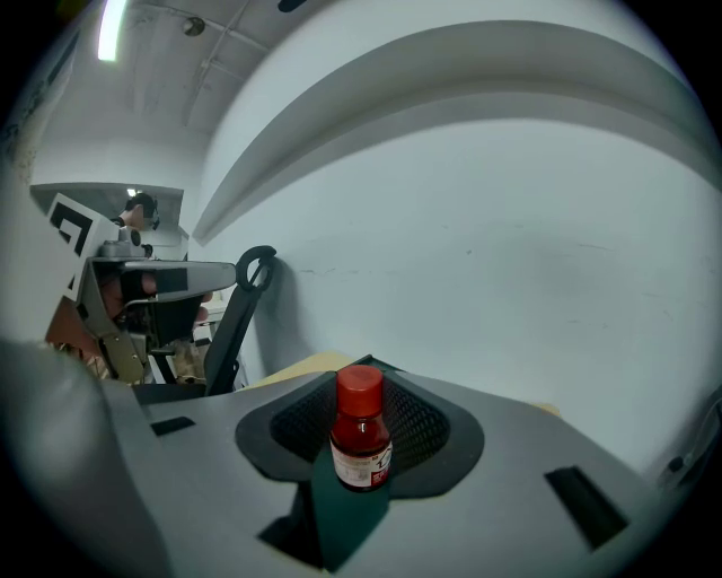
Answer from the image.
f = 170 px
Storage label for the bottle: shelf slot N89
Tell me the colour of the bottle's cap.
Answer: The bottle's cap is red.
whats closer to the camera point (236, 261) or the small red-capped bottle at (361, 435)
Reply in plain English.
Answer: Between the small red-capped bottle at (361, 435) and point (236, 261), the nearer to the camera turns out to be the small red-capped bottle at (361, 435).
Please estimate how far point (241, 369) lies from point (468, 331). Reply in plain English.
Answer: Measured point to point, point (241, 369) and point (468, 331) are 150.8 centimetres apart.
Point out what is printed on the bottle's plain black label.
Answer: The bottle's label isn't plain black; it is mostly white with some red and dark printing.
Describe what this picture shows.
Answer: A wide-angle view shows a small bottle with a label standing in front of a plain wall, between the gripper's grey and black parts, with a person holding a device with a printed black-and-white marker on the left.
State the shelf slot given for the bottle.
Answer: The bottle's shelf slot is N89.
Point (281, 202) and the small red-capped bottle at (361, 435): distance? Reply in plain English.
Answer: The Euclidean distance from point (281, 202) to the small red-capped bottle at (361, 435) measures 75.6 centimetres.
